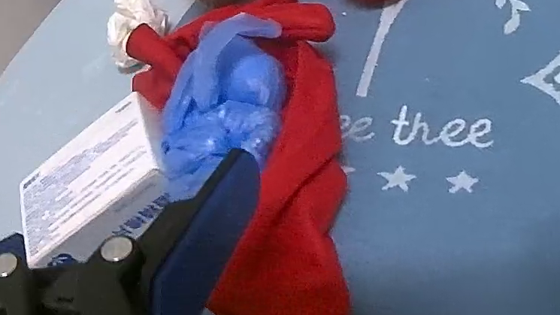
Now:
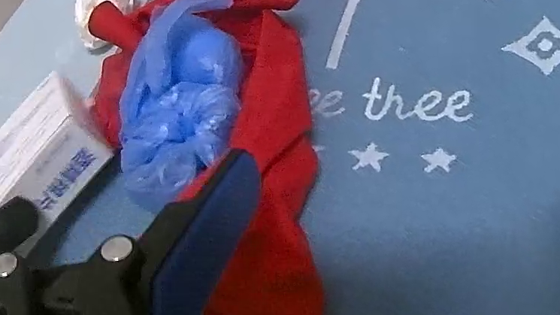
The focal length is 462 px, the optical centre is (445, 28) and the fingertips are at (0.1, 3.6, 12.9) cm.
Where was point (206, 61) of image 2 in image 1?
[253, 83]
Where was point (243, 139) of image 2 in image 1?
[279, 157]
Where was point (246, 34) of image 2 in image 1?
[283, 61]
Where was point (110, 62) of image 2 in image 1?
[142, 79]
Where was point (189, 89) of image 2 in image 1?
[236, 108]
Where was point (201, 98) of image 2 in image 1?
[249, 118]
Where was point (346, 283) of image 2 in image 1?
[370, 292]
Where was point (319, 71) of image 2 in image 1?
[350, 98]
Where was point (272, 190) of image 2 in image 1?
[302, 206]
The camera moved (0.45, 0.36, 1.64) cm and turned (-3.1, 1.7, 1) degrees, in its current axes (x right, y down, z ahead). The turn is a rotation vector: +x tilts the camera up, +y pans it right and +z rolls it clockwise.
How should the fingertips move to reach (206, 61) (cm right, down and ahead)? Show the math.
In image 1: (253, 83)
Lens distortion: too large to triangulate
Depth ≈ 16.4 cm
Right of the camera ≈ -9.4 cm
Down from the camera ≈ 1.3 cm
From the fingertips = (right, down, depth) - fingertips = (-9.4, 1.3, 16.4) - (0.1, 3.6, 12.9) = (-9.5, -2.3, 3.5) cm
Between the fingers? no
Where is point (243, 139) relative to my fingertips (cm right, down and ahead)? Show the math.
In image 1: (279, 157)
Lens distortion: too large to triangulate
Depth ≈ 14.9 cm
Right of the camera ≈ -7.2 cm
Down from the camera ≈ 3.9 cm
From the fingertips = (right, down, depth) - fingertips = (-7.2, 3.9, 14.9) - (0.1, 3.6, 12.9) = (-7.3, 0.3, 2.0) cm
Between the fingers? no
